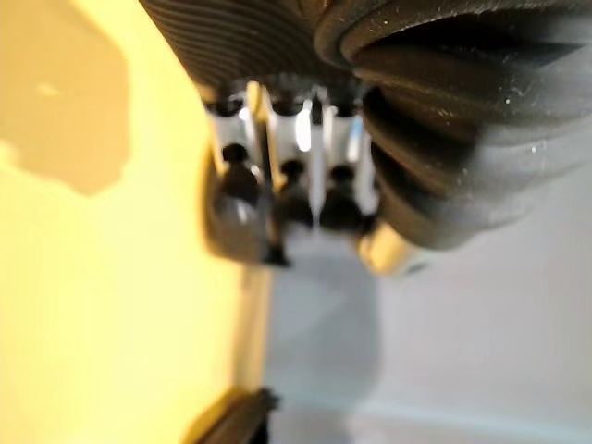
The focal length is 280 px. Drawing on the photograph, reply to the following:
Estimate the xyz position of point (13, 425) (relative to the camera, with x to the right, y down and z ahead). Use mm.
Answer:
(-91, 60, 84)

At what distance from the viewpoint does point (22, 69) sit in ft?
0.270

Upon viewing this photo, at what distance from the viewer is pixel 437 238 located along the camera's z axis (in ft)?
0.231

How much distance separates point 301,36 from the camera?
0.065 meters

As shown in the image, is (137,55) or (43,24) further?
(137,55)

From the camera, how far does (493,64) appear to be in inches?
1.72

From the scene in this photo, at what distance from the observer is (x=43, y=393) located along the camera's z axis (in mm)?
97

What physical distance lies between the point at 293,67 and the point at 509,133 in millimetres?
52

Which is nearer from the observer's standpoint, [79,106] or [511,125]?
[511,125]

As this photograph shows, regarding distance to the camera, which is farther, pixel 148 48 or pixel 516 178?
pixel 148 48

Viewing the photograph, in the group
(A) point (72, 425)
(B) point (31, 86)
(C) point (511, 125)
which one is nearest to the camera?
(C) point (511, 125)

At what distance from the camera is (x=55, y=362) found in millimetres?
101

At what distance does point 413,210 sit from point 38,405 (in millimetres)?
137

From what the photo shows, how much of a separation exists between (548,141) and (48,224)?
140 millimetres

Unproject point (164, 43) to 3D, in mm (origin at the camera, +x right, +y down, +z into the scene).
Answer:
(-71, -96, 142)

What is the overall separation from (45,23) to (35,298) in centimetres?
8.9

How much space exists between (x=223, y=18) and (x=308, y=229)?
0.238 ft

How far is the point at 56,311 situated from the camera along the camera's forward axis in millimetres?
100

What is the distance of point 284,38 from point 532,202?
6.9 centimetres

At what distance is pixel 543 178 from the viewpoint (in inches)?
2.37

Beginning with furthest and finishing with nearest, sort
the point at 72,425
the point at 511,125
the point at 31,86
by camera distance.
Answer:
1. the point at 72,425
2. the point at 31,86
3. the point at 511,125

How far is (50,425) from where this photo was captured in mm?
100

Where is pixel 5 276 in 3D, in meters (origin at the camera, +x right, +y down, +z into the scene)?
(-0.088, 0.013, 0.082)
